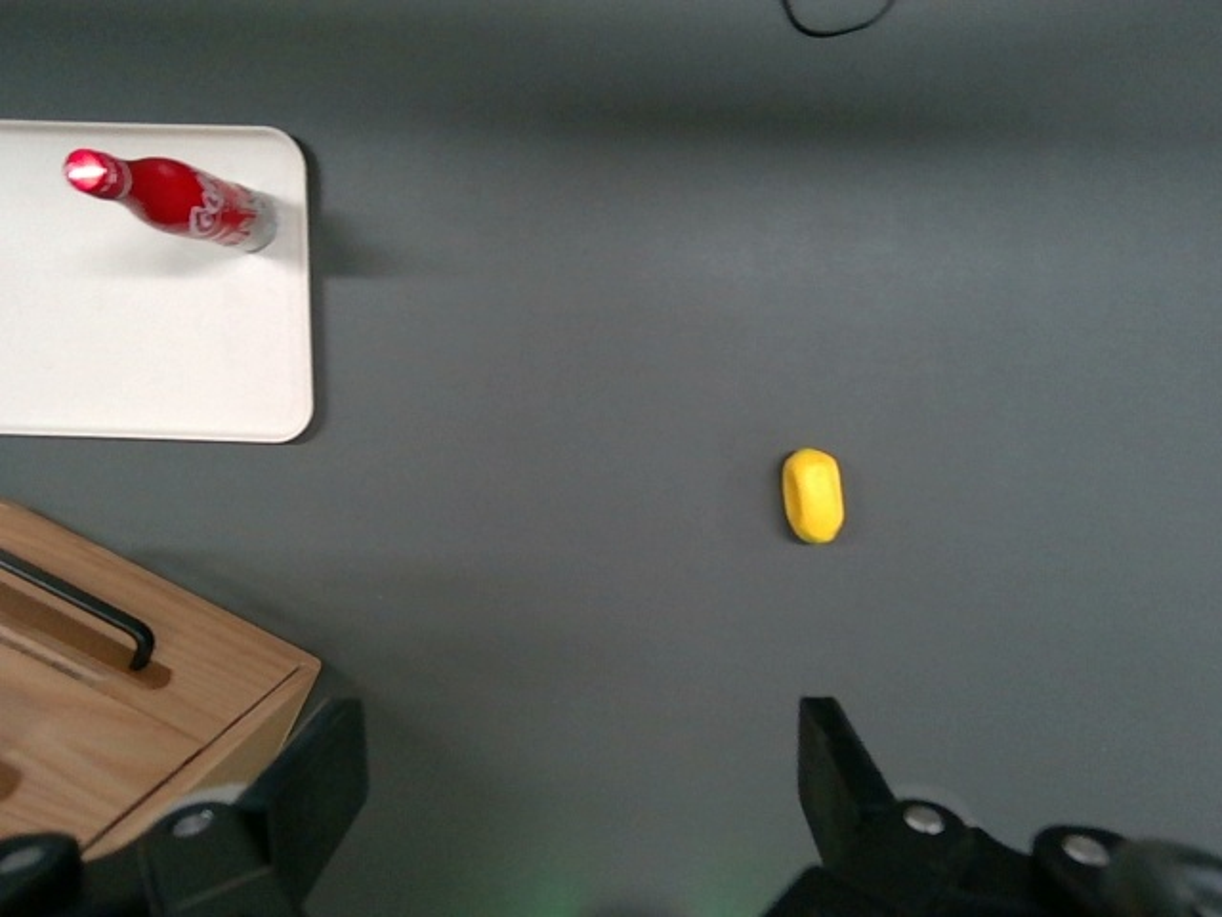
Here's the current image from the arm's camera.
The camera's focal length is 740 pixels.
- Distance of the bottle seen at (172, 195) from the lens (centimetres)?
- 49.9 cm
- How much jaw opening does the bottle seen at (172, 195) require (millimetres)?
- 46 mm
